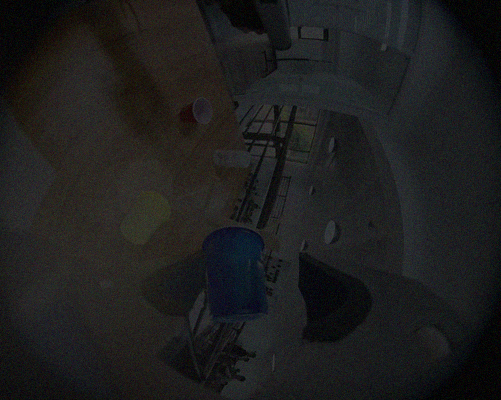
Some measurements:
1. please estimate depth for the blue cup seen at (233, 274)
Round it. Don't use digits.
Seven centimetres
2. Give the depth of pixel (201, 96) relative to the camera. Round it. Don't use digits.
Thirty-one centimetres
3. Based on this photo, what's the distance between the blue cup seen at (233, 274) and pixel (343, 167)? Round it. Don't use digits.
Five hundred ninety centimetres
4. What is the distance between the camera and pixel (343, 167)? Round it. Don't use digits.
Four hundred twenty-five centimetres
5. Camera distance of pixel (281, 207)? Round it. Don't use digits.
Six hundred eighty-six centimetres
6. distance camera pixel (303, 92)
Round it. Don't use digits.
One hundred twenty-three centimetres
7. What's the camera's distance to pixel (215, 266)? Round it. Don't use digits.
Eight centimetres
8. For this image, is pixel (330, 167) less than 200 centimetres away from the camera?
No
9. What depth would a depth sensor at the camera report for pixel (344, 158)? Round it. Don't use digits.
Four hundred centimetres
